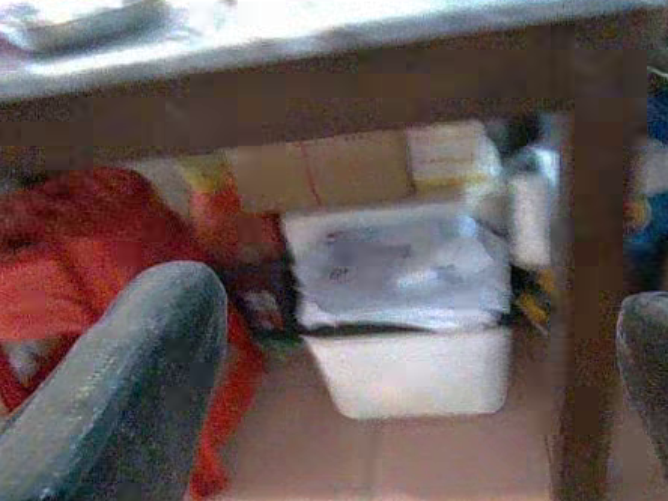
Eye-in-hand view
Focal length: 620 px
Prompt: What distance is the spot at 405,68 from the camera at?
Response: 464 mm

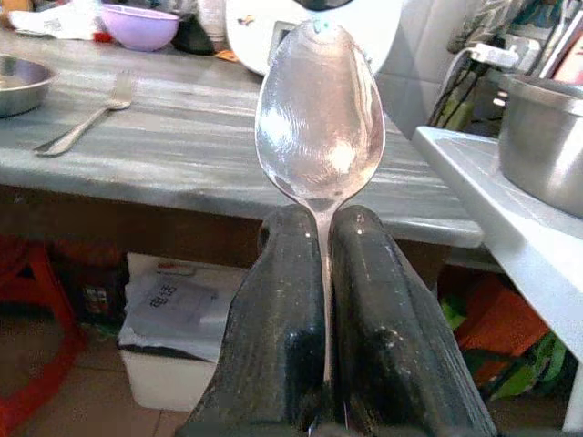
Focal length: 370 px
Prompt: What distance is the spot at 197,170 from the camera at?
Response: 293 mm

